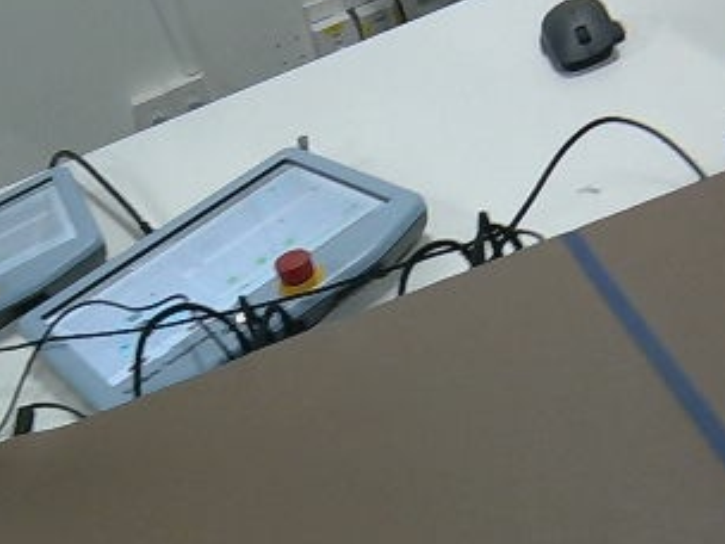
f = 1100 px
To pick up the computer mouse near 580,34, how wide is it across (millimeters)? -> Around 66 millimeters, I'd say.
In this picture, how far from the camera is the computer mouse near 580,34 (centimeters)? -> About 99.0 centimeters.
